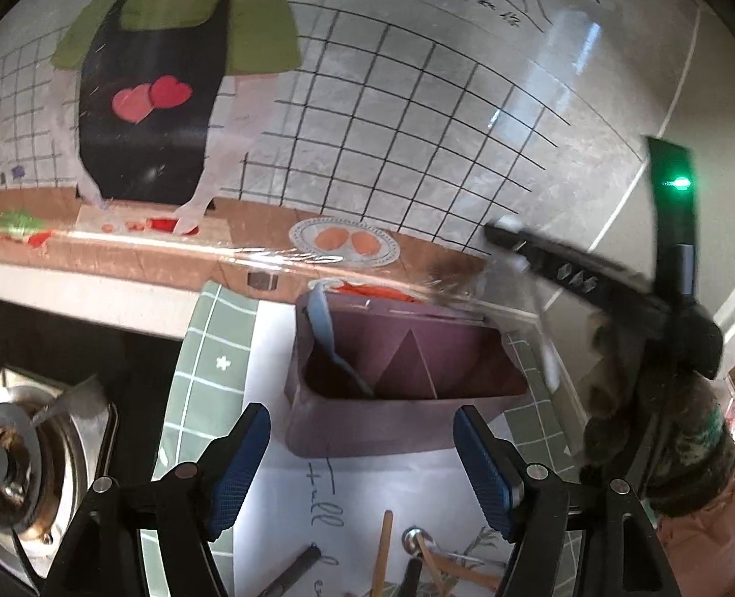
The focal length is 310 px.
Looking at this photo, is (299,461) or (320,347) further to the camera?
(299,461)

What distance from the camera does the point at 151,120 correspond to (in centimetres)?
19.9

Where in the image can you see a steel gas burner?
(7, 466)

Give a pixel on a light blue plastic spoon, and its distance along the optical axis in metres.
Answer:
[325,335], 0.199 metres

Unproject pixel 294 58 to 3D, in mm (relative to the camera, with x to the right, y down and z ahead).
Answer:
(-56, -194, 191)

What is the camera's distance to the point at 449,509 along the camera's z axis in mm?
235

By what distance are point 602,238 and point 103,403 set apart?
0.582m

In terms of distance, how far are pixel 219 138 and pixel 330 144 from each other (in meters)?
0.100

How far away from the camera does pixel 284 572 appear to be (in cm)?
15.7

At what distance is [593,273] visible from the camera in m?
0.120

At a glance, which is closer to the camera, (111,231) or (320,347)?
(320,347)

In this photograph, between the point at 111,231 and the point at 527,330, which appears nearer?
the point at 111,231

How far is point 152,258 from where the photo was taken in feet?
0.937

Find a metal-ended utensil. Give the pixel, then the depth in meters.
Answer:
(413, 536), 0.208 meters

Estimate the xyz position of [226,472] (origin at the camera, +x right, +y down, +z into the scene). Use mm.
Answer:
(-39, 47, 70)

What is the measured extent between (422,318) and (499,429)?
0.187 meters

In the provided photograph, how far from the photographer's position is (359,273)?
0.349 meters

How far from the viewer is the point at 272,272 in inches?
12.67

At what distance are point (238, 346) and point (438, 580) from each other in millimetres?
290

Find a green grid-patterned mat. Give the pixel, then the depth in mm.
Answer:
(191, 386), 229 mm

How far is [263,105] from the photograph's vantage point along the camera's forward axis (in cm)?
21.6
